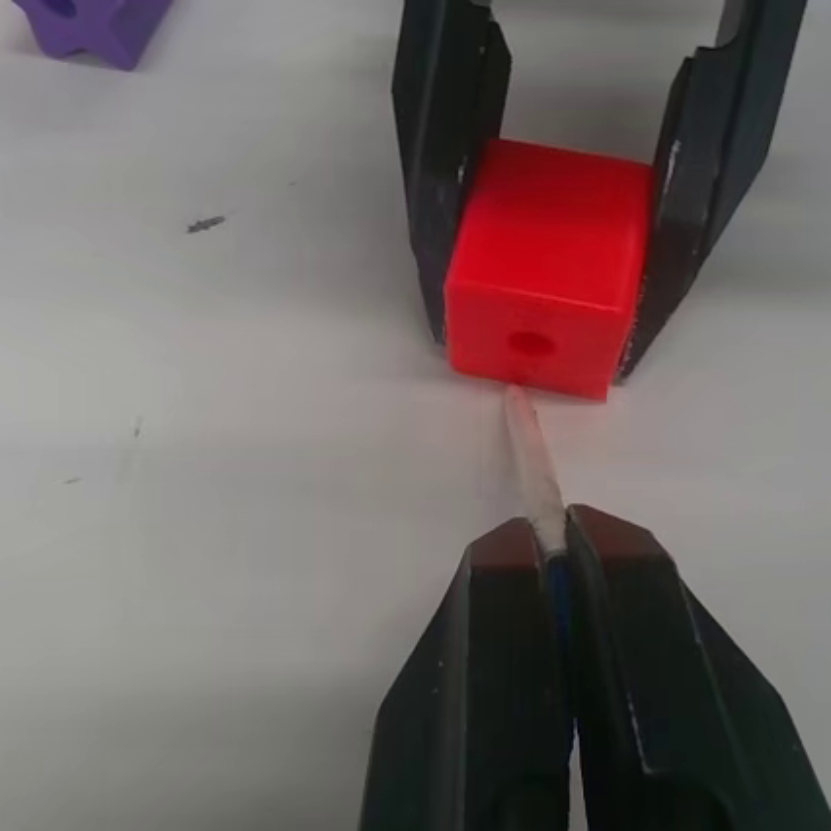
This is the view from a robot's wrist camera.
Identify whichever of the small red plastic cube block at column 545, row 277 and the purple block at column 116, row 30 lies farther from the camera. purple block
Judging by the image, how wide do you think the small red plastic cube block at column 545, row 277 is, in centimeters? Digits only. 2.8
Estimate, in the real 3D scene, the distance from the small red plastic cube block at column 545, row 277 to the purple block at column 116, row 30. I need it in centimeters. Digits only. 12.4
